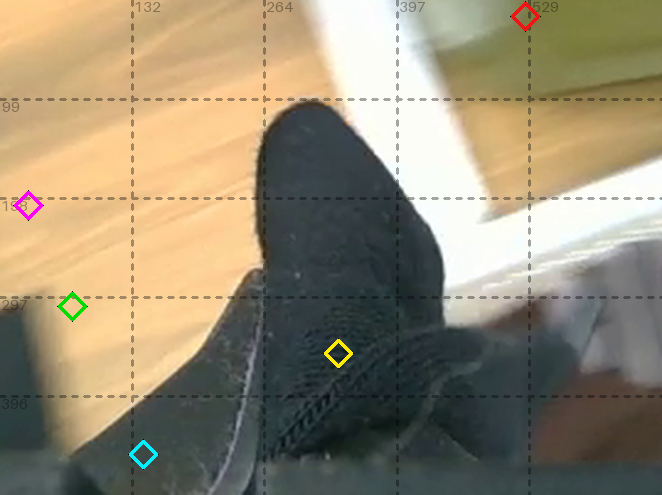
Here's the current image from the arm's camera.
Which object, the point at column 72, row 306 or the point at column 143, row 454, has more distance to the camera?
point at column 72, row 306
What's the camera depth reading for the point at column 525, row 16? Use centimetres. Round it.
35
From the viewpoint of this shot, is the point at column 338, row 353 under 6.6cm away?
no
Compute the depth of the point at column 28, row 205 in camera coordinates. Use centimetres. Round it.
49
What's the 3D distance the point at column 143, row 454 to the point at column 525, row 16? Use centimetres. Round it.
30
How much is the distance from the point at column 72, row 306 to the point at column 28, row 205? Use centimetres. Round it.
6
